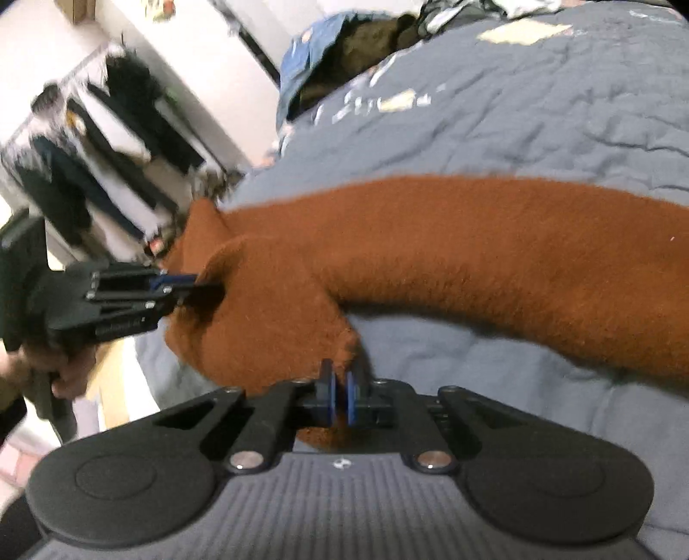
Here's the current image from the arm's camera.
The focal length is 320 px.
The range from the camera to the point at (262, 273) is 21.2 cm.
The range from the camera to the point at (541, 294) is 13.8 cm.
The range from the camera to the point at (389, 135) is 35.5 cm.
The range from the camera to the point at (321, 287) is 20.0 cm.
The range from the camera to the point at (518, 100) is 27.0 cm.
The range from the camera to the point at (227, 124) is 154.1 cm.
